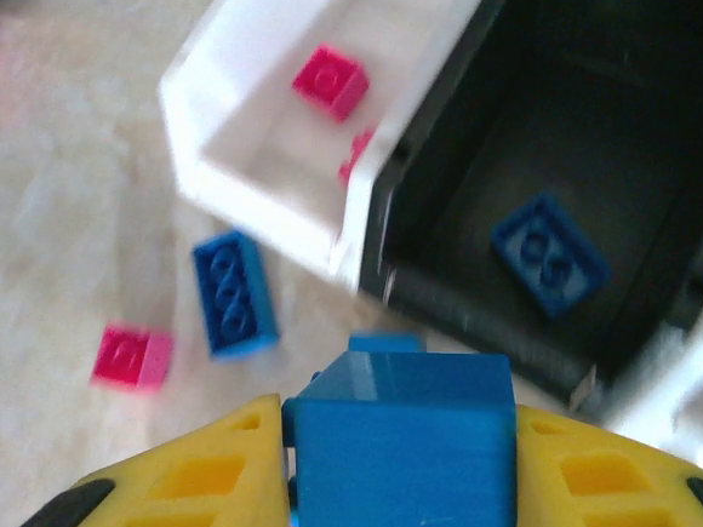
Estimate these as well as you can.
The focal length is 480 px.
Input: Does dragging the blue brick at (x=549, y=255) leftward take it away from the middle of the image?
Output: No.
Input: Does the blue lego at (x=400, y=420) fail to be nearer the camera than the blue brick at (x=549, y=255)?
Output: No.
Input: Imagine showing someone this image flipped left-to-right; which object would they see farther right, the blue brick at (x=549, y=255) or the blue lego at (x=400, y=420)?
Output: The blue lego.
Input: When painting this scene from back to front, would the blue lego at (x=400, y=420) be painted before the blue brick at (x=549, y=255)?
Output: No.
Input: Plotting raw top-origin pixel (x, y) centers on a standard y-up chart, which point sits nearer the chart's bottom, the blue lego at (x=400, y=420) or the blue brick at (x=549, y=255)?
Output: The blue brick.
